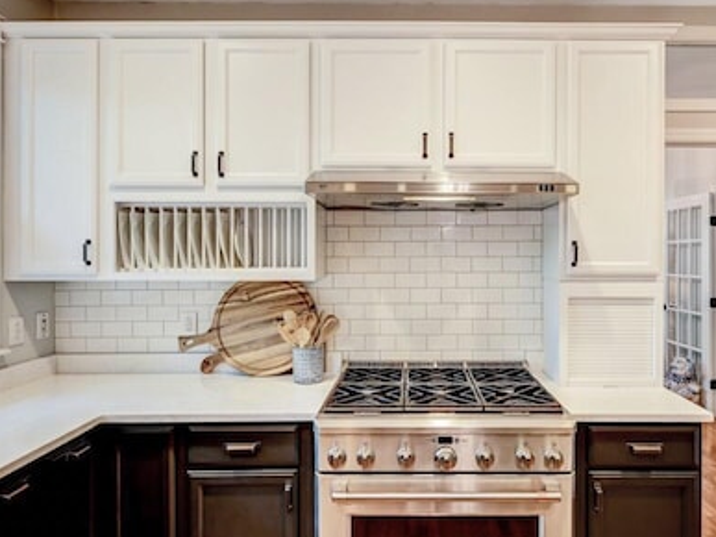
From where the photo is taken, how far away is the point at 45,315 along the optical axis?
2.91 m

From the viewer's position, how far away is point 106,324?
2967mm

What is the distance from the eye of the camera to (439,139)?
8.03 feet

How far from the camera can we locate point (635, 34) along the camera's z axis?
2.32 metres

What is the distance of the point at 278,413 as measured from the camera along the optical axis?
2.23 m

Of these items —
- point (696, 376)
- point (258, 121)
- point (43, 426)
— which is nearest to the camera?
point (43, 426)

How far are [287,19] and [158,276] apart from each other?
1.33 metres

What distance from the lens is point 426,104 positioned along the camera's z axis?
244 centimetres

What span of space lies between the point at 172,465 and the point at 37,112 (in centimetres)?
154

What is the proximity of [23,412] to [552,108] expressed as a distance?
2.32 meters

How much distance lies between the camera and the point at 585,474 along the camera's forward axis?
2156 millimetres

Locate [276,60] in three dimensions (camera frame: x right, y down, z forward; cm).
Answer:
(-33, -87, 250)

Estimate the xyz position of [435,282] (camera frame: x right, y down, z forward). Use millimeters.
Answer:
(376, 64, 2856)

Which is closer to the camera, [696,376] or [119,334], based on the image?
[119,334]

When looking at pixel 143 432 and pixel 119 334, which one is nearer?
pixel 143 432

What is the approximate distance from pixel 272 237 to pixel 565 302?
131cm

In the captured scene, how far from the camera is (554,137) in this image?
2.39 meters

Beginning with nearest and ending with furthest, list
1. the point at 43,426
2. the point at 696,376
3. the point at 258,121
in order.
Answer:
the point at 43,426, the point at 258,121, the point at 696,376

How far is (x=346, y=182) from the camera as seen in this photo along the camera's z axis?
7.21ft

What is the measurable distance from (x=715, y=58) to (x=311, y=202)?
6.95 feet

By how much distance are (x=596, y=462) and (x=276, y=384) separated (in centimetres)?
134

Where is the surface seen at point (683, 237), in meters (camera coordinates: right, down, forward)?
(3.09, -0.29, 5.45)

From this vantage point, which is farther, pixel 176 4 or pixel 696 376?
pixel 696 376
